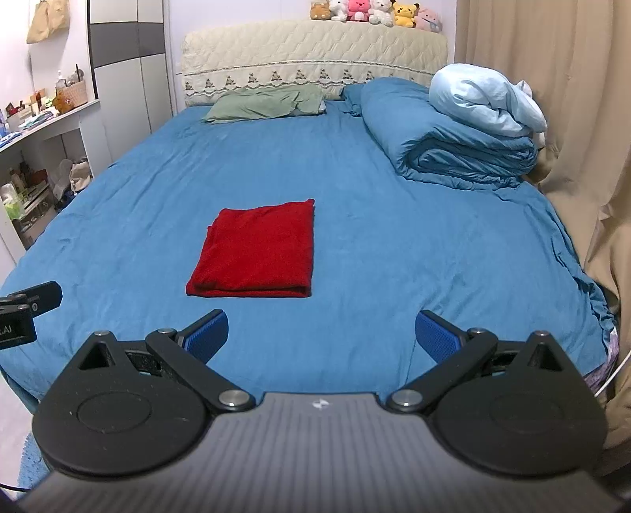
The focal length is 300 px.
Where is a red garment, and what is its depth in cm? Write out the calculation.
Location: (257, 251)
Edges: (202, 248), (313, 248)
Size in pixels = 313 - 202 = 111 px
Physical size: about 24.7 cm
Distance from the camera = focal length * physical size / size in pixels = 300 * 24.7 / 111 = 66.8 cm
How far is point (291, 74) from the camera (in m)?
1.620
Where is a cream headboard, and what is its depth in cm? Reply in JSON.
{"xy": [329, 54], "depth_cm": 155.7}
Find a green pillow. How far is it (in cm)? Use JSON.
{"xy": [286, 100], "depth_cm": 161.2}
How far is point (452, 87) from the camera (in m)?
0.750
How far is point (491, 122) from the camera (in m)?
0.758
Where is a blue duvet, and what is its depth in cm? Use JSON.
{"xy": [489, 259], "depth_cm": 62.6}
